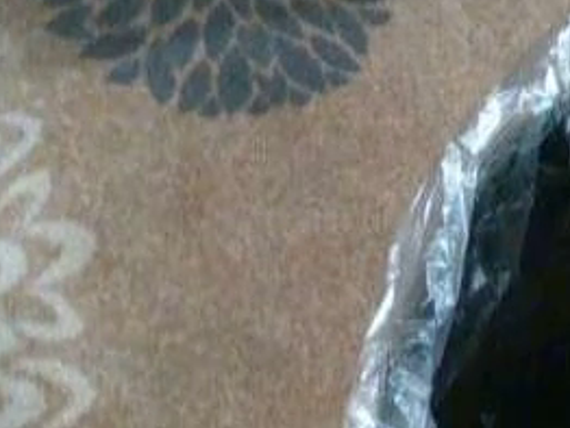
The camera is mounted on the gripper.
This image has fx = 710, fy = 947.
(1) Camera-to-spot at [203, 24] range (mm)?
Solution: 664 mm
(2) What's the depth to the spot at [90, 196] (mm)?
Solution: 563 mm
(3) Which one is farther, camera-wise: the spot at [375, 51] or the spot at [5, 198]?
Solution: the spot at [375, 51]
(4) how far away is the spot at [471, 53] from the camera in this shot
(in mm)
Solution: 694 mm
(5) Distance of the spot at [79, 74] from the lens (mm)?
Solution: 618 mm
(6) Find the distance between the spot at [236, 285] and the camera. (in mm)
Solution: 544 mm
(7) Estimate the distance that separates the spot at [203, 24] and the spot at [79, 74]. (in mm)
Solution: 118 mm
(8) Find the distance between the spot at [5, 198] and the spot at [375, 51]. (in mm)
Solution: 343 mm
